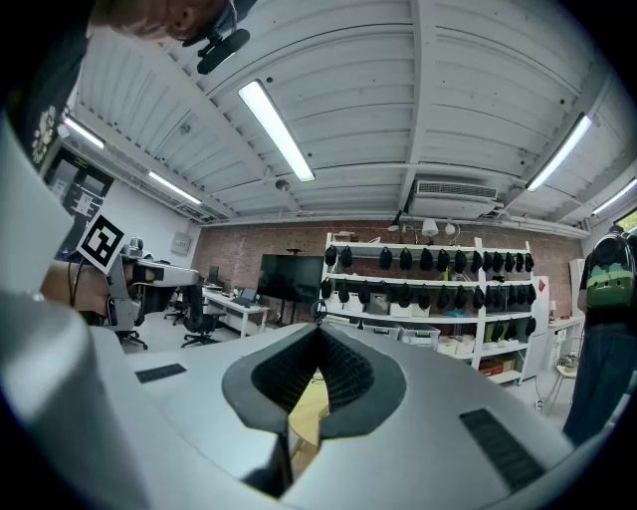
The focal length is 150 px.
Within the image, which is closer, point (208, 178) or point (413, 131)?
point (413, 131)

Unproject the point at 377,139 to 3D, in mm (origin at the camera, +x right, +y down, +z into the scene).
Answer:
(666, -1250, 1420)

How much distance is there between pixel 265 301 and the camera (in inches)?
107.89

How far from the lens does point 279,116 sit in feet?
3.25

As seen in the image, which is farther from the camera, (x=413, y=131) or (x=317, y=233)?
(x=317, y=233)

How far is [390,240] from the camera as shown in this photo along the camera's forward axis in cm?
237.4

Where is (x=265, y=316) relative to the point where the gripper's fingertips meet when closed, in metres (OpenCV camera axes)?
(-0.968, 1.147, 2.428)

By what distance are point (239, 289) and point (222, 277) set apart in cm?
90.6

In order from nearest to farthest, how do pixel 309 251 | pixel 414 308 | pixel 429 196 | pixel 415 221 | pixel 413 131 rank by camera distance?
1. pixel 413 131
2. pixel 414 308
3. pixel 429 196
4. pixel 415 221
5. pixel 309 251

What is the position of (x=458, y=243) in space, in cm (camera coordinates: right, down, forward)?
(224.7, -11.0, 191.8)

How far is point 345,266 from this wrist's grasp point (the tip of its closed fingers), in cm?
179.9

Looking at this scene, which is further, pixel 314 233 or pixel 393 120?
pixel 314 233

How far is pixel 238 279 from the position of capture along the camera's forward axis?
3.21 m

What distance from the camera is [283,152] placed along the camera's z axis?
4.546ft

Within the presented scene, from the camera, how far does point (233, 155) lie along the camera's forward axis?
188.6 cm

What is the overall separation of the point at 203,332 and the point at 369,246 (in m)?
2.77

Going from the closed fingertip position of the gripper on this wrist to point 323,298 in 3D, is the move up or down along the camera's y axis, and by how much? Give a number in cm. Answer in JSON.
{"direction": "down", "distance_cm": 53.9}

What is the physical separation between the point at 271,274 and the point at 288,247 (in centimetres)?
74.6

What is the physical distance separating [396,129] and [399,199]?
115.2 cm

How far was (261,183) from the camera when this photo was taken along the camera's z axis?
253.1cm

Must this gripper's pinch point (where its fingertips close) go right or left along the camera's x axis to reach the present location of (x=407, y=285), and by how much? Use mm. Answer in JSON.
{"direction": "right", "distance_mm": 977}

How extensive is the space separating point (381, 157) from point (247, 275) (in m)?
3.30

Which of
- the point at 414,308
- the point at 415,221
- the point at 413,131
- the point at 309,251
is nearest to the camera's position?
the point at 413,131

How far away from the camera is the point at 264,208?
11.450 feet

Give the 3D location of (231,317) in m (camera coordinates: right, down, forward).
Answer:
(-1.954, 1.496, 2.940)

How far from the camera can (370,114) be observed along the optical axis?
1.14 m

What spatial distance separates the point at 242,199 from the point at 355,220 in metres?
2.57
